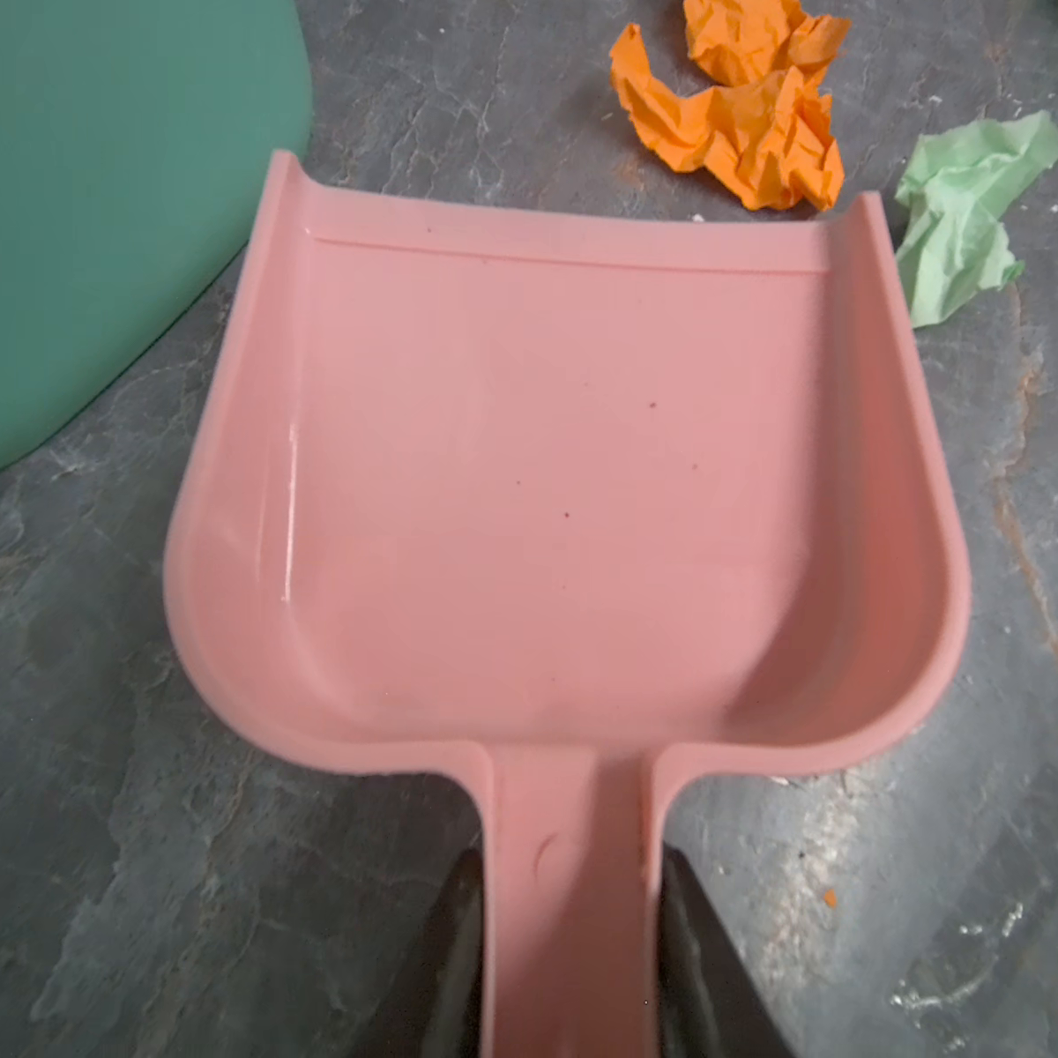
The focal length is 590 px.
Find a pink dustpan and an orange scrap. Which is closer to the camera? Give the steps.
Pink dustpan: pixel (559, 477), depth ≈ 13.4 cm
Orange scrap: pixel (733, 129), depth ≈ 21.1 cm
Compare the depths: 13.4 < 21.1
Answer: pink dustpan
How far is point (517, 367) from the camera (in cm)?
13.8
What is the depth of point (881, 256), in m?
0.134
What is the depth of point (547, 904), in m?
0.076
